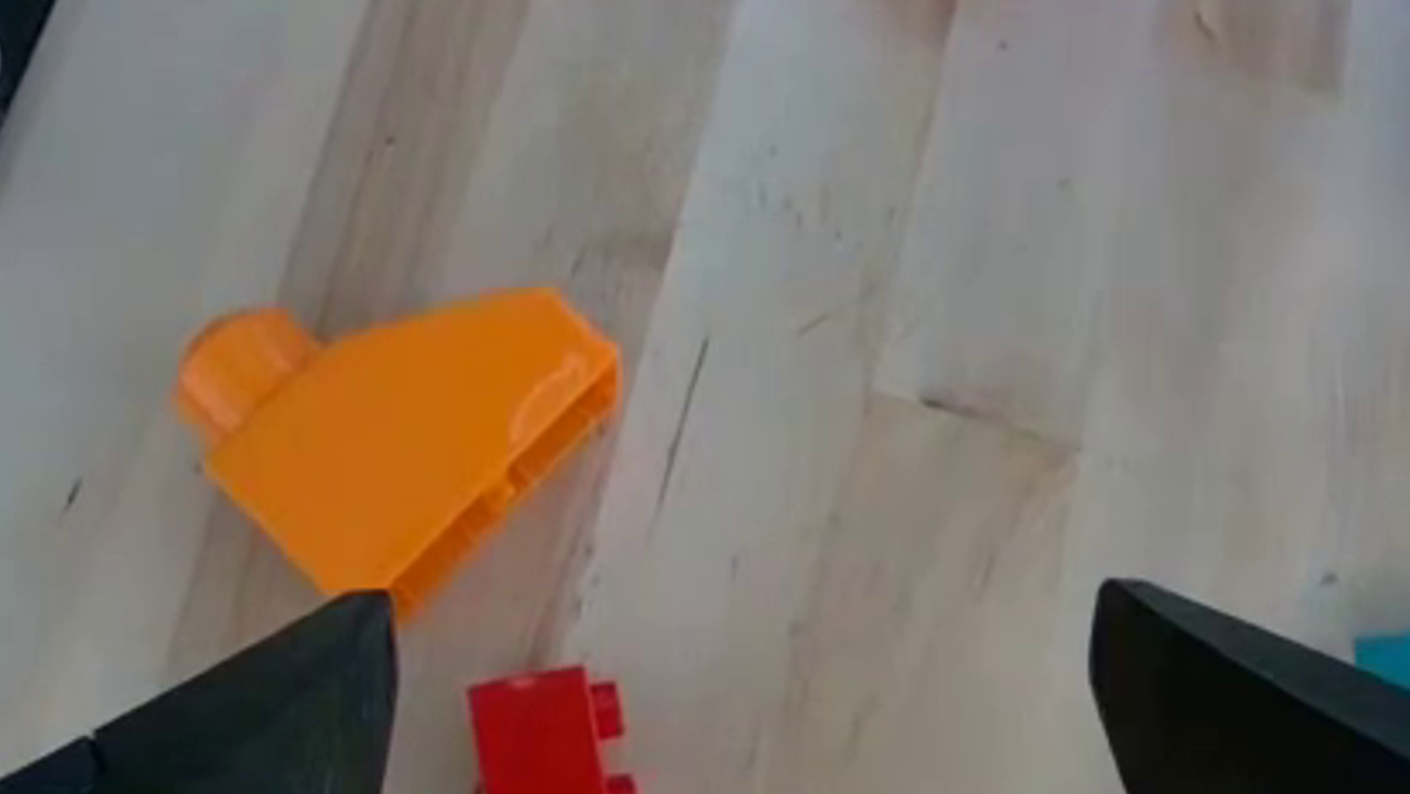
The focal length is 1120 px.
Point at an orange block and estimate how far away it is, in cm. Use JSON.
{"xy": [398, 436], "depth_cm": 18.6}
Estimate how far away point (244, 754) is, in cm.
7.4
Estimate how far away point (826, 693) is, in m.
0.21
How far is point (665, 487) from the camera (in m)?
0.22
